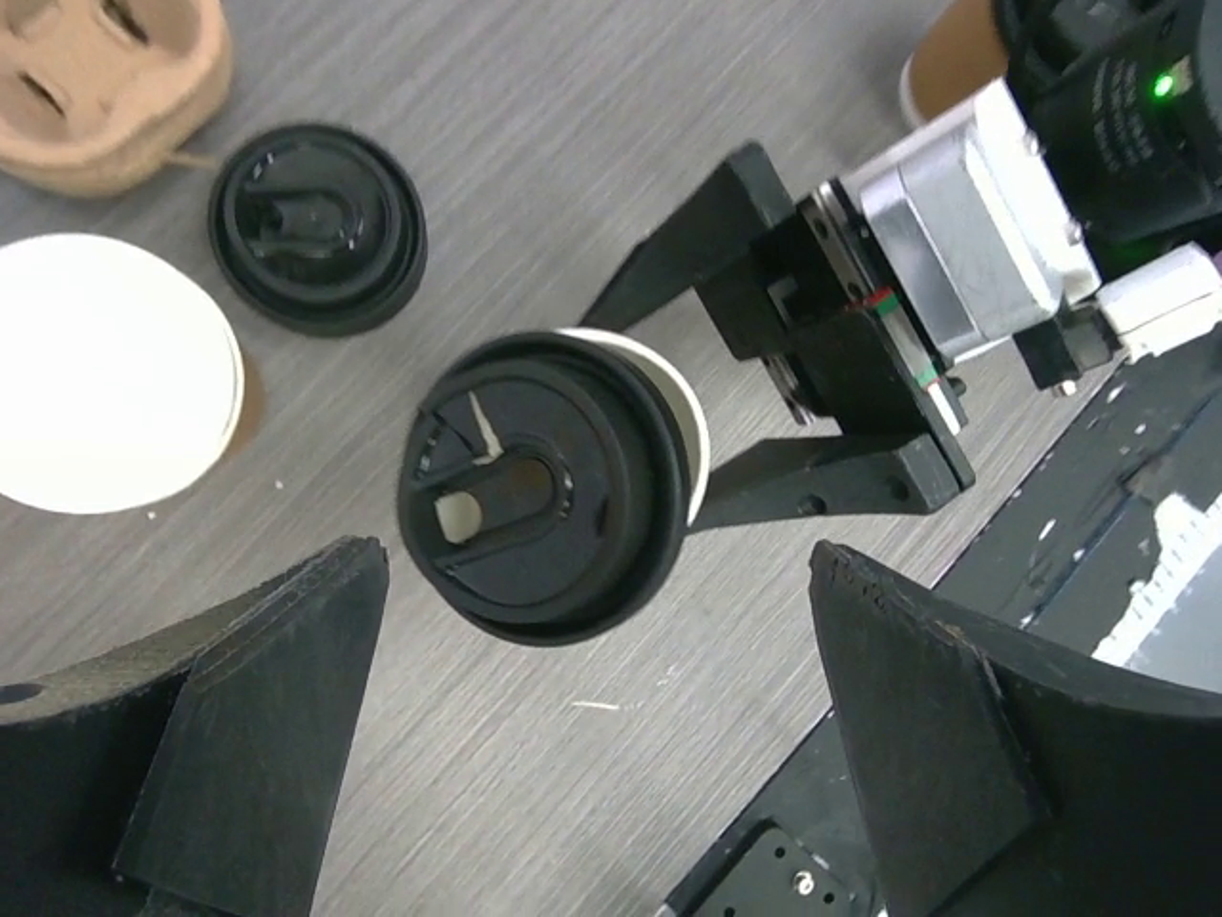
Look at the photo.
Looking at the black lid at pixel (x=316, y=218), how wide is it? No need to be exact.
3 inches wide.
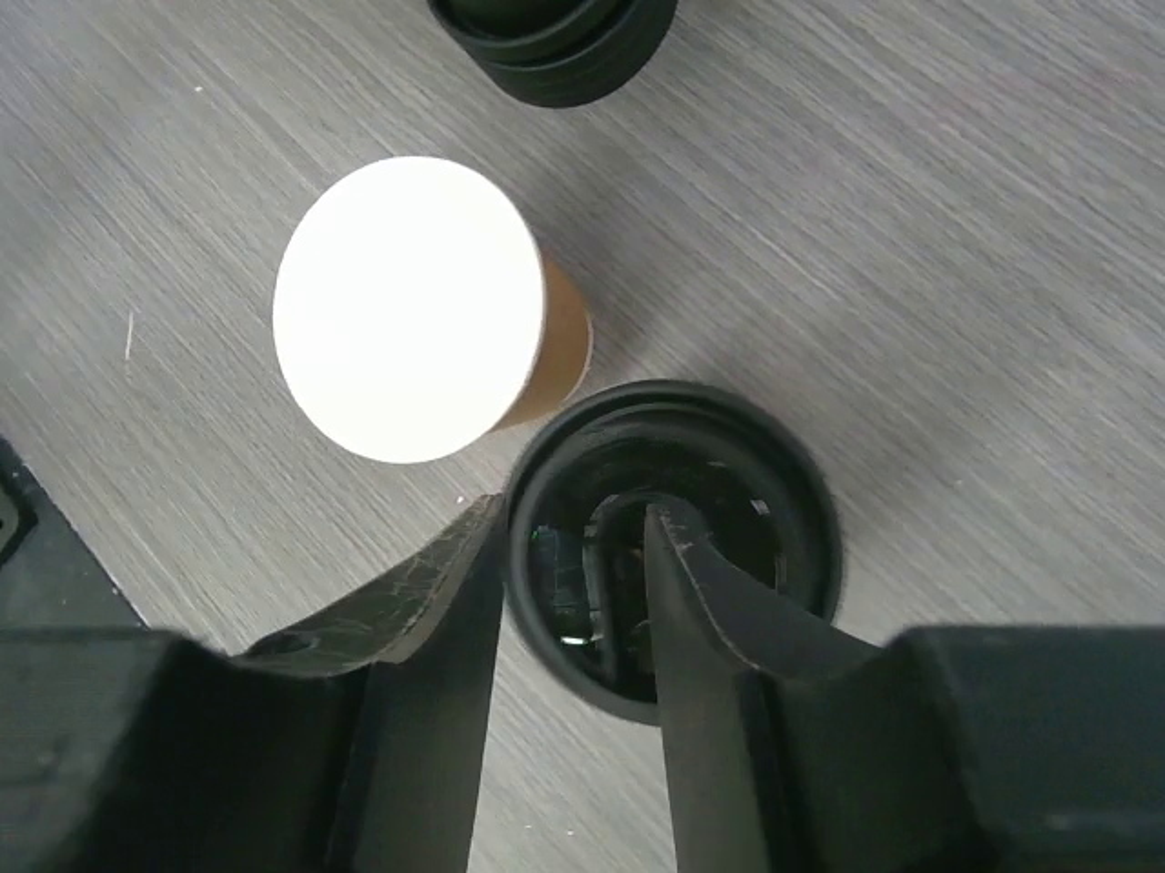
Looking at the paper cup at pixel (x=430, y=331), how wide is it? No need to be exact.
3 inches wide.
